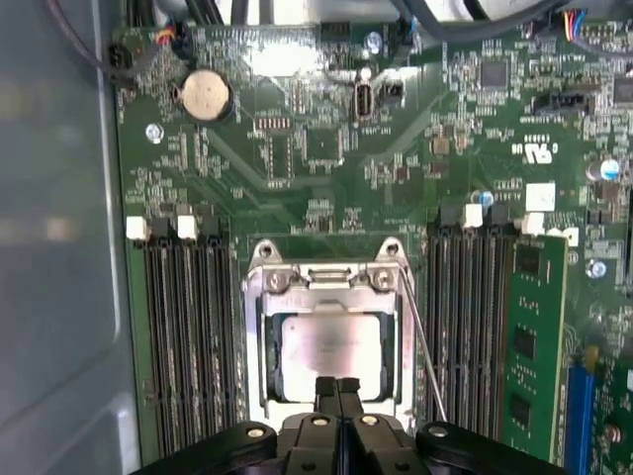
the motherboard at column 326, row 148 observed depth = 17.0 centimetres
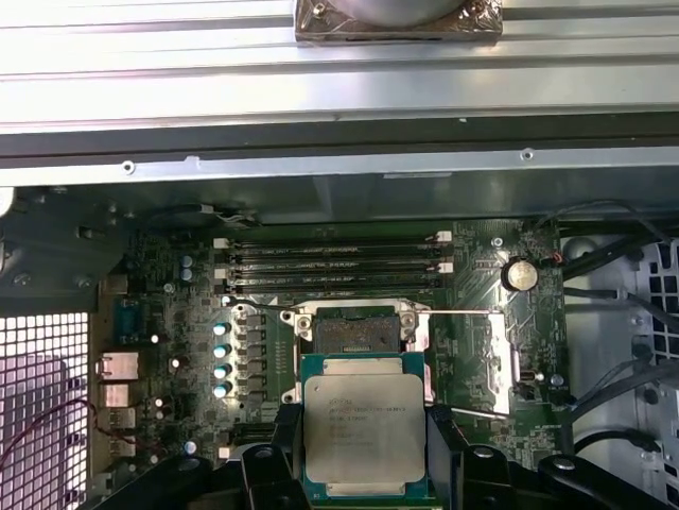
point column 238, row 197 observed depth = 23.3 centimetres
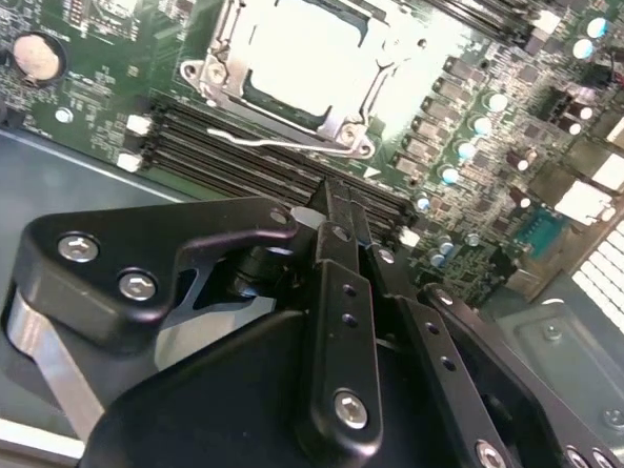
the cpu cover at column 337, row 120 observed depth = 20.2 centimetres
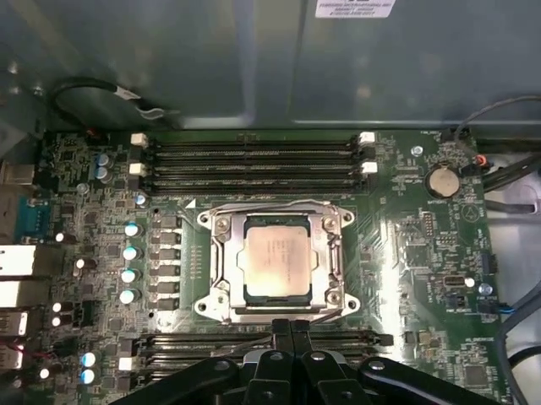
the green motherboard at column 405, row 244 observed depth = 22.0 centimetres
